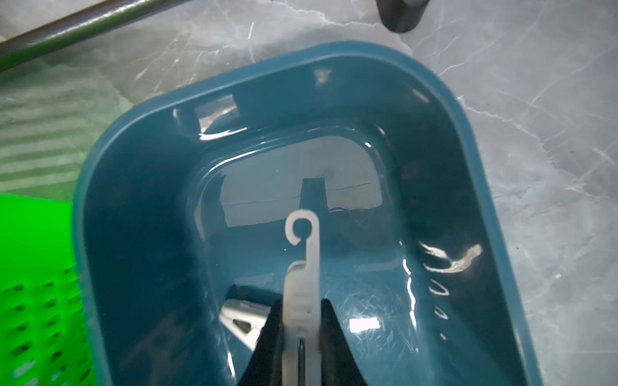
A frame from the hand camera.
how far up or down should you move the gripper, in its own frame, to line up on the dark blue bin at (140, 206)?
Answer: 2.9 cm up.
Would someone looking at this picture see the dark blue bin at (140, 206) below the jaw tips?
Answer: No.
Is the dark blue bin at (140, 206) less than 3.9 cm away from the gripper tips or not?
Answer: No.
